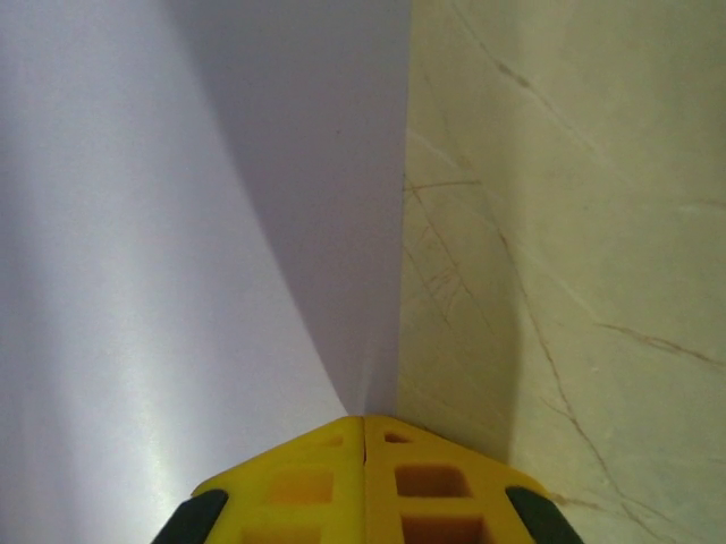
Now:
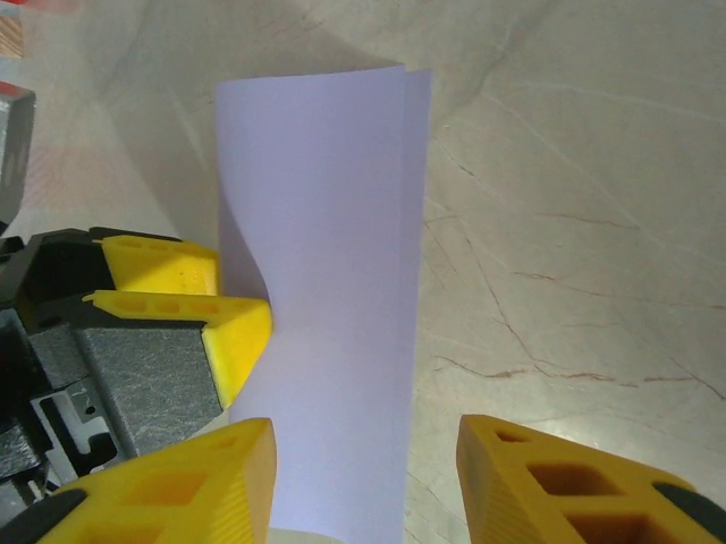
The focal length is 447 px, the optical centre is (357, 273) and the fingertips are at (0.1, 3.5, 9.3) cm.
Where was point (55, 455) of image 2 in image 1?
out of view
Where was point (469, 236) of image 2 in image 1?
[503, 227]
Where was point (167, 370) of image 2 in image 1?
out of view
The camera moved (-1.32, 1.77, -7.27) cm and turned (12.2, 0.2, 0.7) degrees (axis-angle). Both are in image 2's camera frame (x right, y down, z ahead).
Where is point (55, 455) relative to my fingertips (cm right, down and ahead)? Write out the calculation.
Match in image 1: out of view, so can't triangulate
Depth: about 13.6 cm
Right of the camera = (x - centre x) * depth / focal length = (55 - 357) * 13.6 / 447 = -9.2 cm
Down from the camera = (y - centre y) * depth / focal length = (455 - 273) * 13.6 / 447 = 5.5 cm
Offset = (right, down, depth) - fingertips = (-9.2, 5.5, 13.6) - (0.1, 3.5, 9.3) = (-9.3, 2.0, 4.3) cm
Between the fingers? no
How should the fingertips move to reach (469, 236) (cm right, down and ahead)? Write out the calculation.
Match in image 1: (503, 227)
Lens distortion: small
With the camera's turn undone = (503, 227) rotated by (-12.2, -0.2, -0.7) degrees = (501, 321)
Parallax in y = 321 - 236 = 85 px
Pixels from centre = 321 - 273 = 48 px
Depth = (focal length * move down - pixels from centre * move ahead) / parallax = (447 * 1.77 - 48 * (-7.27)) / 85 = (791.19 - (-348.96)) / 85 = 1140.15 / 85 = 13.4 cm
Right of the camera = (x - centre x) * depth / focal length = (469 - 357) * 13.4 / 447 = 3.4 cm
Down from the camera = (y - centre y) * depth / focal length = (236 - 273) * 13.4 / 447 = -1.1 cm
Offset = (right, down, depth) - fingertips = (3.4, -1.1, 13.4) - (0.1, 3.5, 9.3) = (3.3, -4.6, 4.1) cm
Between the fingers? no
